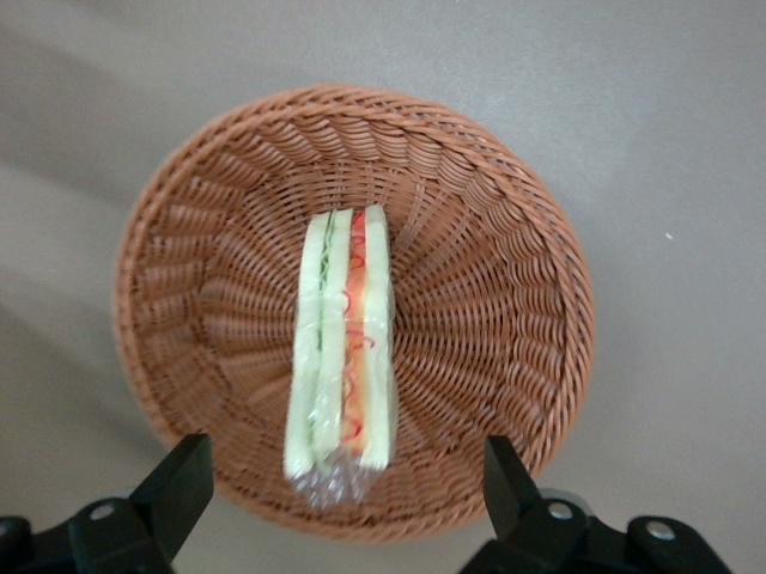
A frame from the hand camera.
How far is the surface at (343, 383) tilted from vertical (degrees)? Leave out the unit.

50

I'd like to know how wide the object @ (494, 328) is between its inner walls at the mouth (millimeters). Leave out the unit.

274

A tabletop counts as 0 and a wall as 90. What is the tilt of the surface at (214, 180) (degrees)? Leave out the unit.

57

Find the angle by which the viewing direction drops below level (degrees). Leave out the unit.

73

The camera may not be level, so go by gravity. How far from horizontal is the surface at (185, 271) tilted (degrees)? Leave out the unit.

51

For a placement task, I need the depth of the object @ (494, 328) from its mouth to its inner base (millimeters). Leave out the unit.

49

